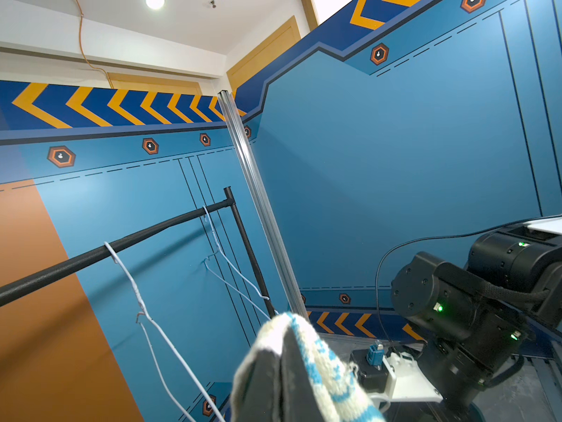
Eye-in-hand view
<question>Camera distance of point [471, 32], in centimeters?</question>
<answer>Depth: 50.9 cm.</answer>
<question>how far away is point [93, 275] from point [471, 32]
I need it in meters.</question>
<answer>That's roughly 0.951 m.</answer>
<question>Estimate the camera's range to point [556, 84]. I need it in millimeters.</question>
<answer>It's roughly 470 mm from the lens.</answer>
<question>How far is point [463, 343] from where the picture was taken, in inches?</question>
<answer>About 10.0 in from the camera.</answer>
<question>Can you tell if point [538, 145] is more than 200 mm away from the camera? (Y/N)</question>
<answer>Y.</answer>
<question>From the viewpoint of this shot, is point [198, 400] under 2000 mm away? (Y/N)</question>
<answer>Y.</answer>
